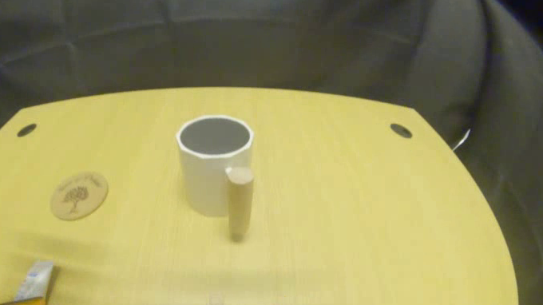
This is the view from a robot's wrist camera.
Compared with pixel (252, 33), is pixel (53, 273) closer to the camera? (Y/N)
Y.

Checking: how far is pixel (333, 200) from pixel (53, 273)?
36.2 cm.

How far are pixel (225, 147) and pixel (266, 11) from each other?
43.0 cm.

